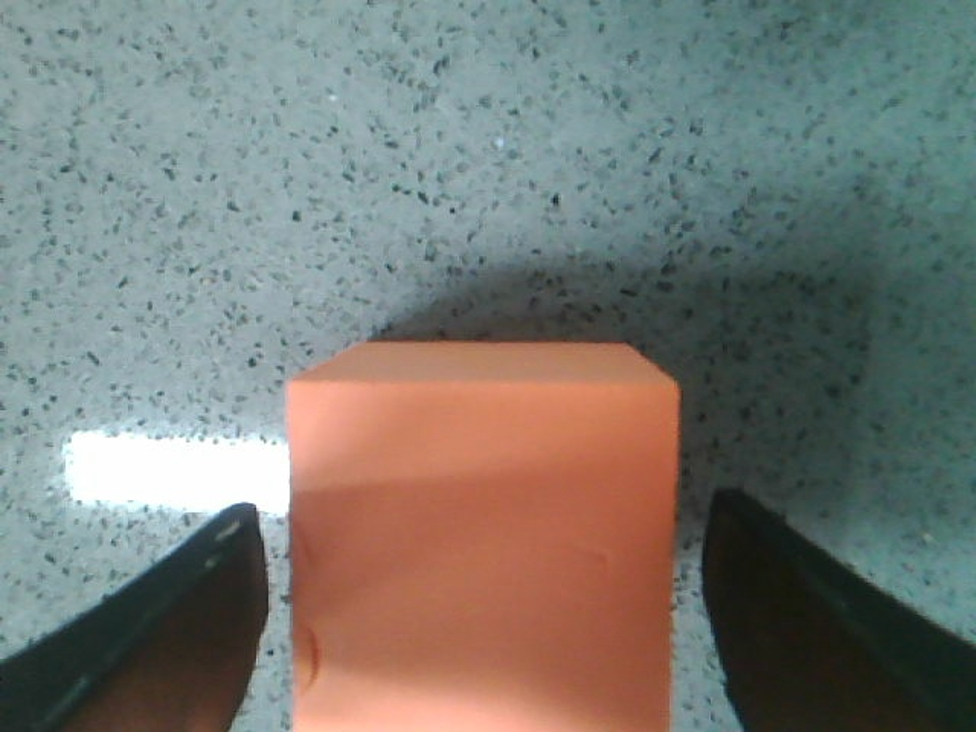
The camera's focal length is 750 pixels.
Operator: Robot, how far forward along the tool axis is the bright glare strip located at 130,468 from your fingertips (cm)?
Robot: 6.2 cm.
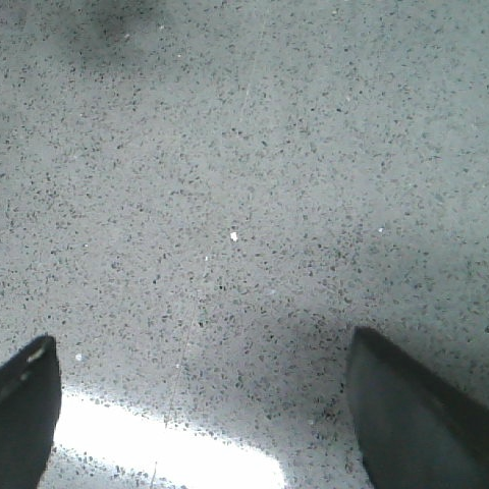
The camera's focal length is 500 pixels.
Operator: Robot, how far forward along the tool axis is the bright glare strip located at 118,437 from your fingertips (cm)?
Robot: 12.5 cm.
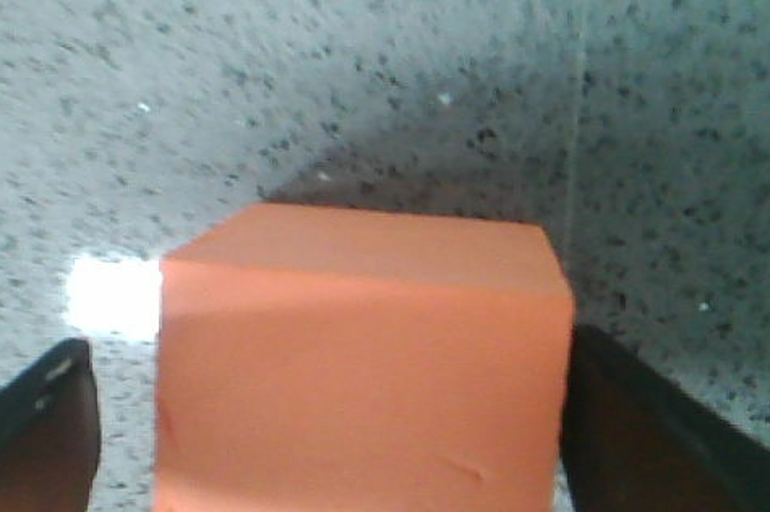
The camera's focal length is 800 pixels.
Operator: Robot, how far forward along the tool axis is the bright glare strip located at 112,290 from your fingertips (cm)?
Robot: 6.6 cm.
